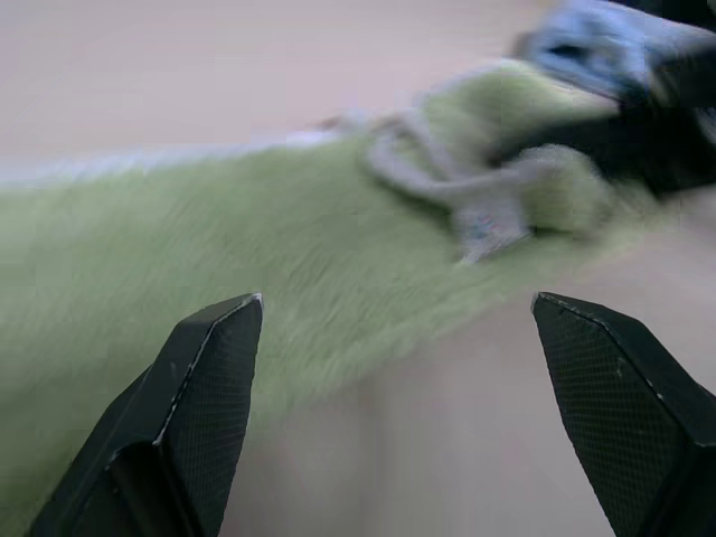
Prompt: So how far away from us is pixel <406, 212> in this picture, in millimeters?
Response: roughly 185 mm

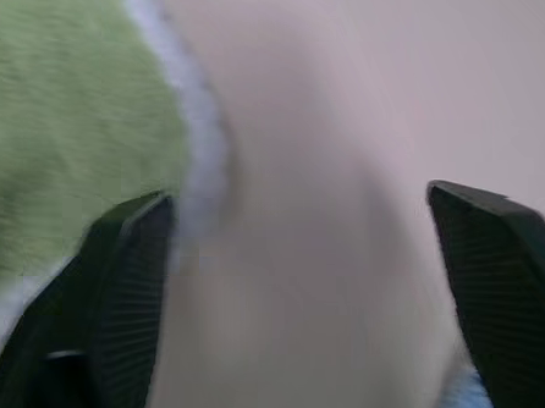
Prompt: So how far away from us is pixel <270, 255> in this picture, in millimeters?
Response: roughly 125 mm

